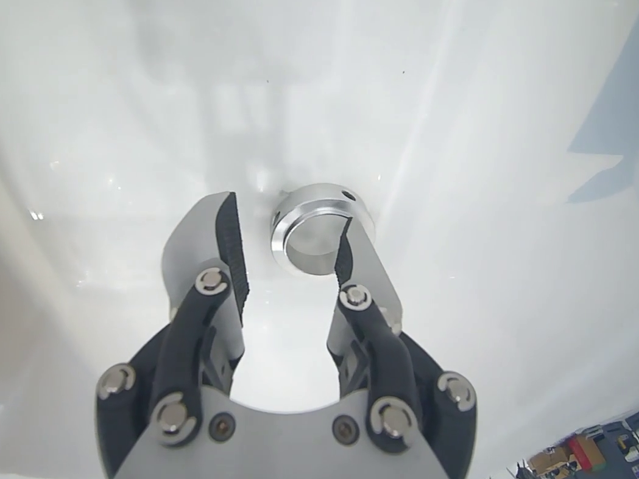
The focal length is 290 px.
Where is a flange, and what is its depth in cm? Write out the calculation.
Pixel: (307, 224)
Edge pixels: (276, 260), (357, 196)
Size in the image = sqrt((357 - 276)^2 + (260 - 196)^2) = 103 px
Actual size ≈ 4.5 cm
Distance from the camera = focal length * actual size / size in the image = 290 * 4.5 / 103 = 12.7 cm
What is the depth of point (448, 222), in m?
0.144
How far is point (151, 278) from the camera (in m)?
0.157
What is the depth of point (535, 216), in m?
0.145
